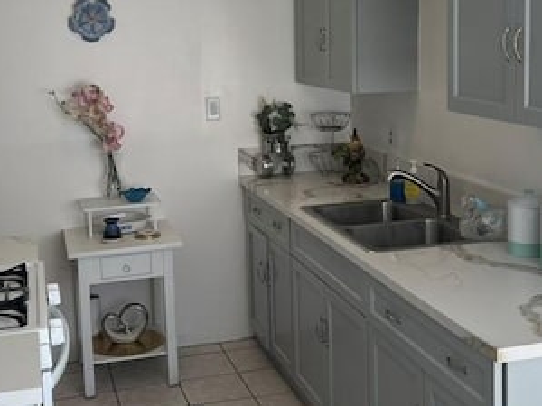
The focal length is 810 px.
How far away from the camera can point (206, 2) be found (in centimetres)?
407

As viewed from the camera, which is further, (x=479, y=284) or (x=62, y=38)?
(x=62, y=38)

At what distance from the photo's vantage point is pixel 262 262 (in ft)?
13.4

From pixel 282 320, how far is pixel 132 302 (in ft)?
2.75

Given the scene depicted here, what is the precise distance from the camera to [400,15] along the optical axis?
138 inches

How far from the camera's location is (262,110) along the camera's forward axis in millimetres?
4215

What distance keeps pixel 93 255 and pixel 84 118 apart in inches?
27.7

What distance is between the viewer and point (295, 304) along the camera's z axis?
364cm

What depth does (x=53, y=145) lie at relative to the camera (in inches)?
156

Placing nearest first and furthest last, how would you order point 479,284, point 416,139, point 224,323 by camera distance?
1. point 479,284
2. point 416,139
3. point 224,323

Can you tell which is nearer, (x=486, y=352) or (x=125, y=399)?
(x=486, y=352)

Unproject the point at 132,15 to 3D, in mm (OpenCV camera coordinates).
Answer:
(-693, -940, 3964)

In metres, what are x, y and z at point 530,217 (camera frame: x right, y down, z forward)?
(0.85, 0.04, 2.64)

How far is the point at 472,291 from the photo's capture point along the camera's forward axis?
7.71ft

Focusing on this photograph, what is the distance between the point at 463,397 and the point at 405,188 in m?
1.56

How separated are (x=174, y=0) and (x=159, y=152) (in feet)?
2.56

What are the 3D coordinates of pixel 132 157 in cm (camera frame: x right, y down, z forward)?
(-70, -23, 411)

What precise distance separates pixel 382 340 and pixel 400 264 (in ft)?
0.84

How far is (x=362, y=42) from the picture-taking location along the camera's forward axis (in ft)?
11.5

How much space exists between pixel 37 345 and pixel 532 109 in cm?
150

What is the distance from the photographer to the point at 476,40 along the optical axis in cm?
249

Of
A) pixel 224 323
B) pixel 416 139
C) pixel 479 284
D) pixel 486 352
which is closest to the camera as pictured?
pixel 486 352

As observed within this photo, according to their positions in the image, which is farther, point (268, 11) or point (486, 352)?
point (268, 11)
